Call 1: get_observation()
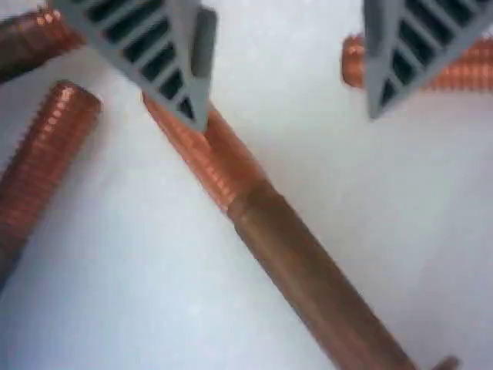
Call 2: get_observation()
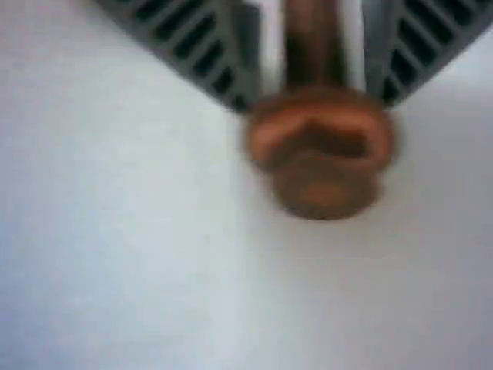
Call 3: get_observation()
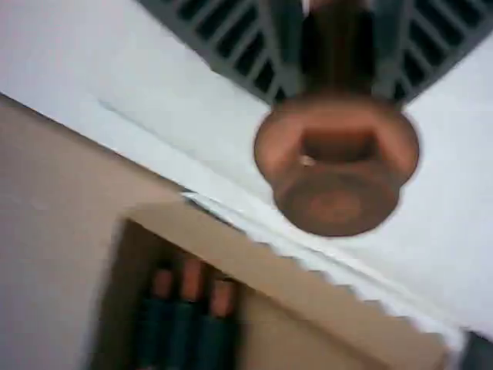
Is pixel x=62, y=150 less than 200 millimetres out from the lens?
No
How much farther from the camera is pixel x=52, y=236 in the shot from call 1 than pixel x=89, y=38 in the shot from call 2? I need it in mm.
40
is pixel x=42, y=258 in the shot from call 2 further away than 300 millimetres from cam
No
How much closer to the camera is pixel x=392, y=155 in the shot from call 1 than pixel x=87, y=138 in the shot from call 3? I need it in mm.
149
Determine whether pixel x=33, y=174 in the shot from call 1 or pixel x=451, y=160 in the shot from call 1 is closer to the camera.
pixel x=33, y=174 in the shot from call 1
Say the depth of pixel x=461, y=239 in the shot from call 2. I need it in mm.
134
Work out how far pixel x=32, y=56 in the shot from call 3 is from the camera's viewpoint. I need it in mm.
287
